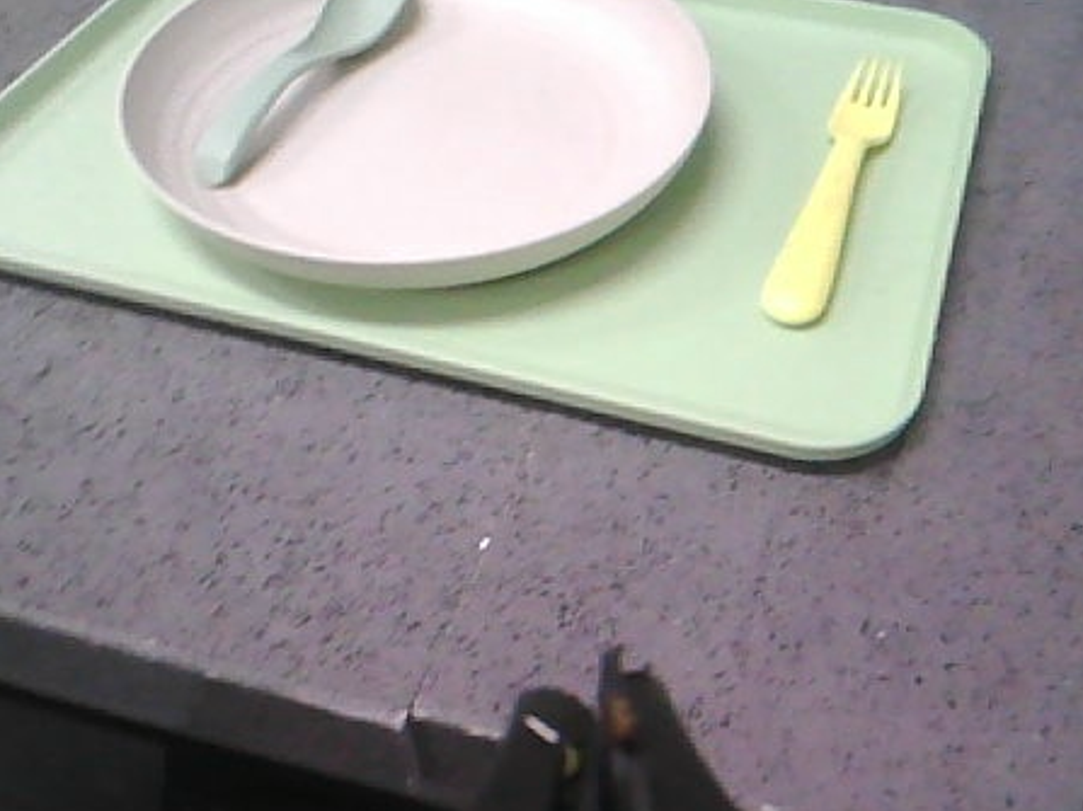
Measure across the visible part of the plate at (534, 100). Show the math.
Actual span ~ 21.7 cm
Edge pixels: (122, 124), (710, 95)
Span in pixels = sqrt((710 - 122)**2 + (124 - 95)**2) = 589 px
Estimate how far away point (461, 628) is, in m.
0.329
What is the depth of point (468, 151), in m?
0.469
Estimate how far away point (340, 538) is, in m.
0.350
